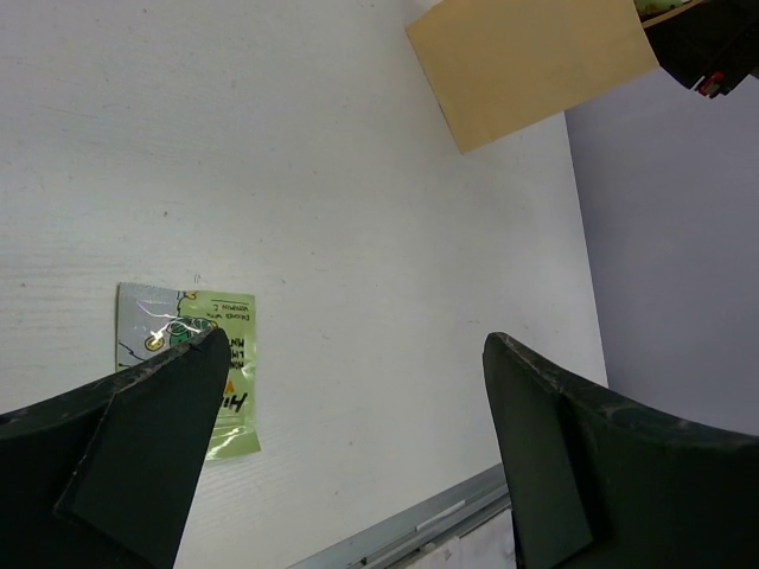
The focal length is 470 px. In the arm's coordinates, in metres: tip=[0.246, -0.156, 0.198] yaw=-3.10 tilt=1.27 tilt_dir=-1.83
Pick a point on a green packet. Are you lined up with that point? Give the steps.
Green packet: pixel (157, 319)
Going straight down, the gripper lands at: (148, 373)
Error right in the picture: about -0.001 m
Error up in the picture: about 0.032 m
Picture right, in the arm's axes = (cos(yaw), sin(yaw)) = (cos(-3.10), sin(-3.10)) = (-0.999, -0.042)
Picture up, in the arm's axes = (-sin(yaw), cos(yaw)) = (0.042, -0.999)
Move = error right * picture right + error up * picture up = -0.001 * (-0.999, -0.042) + 0.032 * (0.042, -0.999) = (0.002, -0.032) m
Goal = tip + move = (0.246, -0.156) + (0.002, -0.032) = (0.248, -0.188) m
Distance to move = sqrt(0.002^2 + (-0.032)^2) = 0.032 m
Lined up (within 0.02 m)? 0.032 >= 0.02, so no
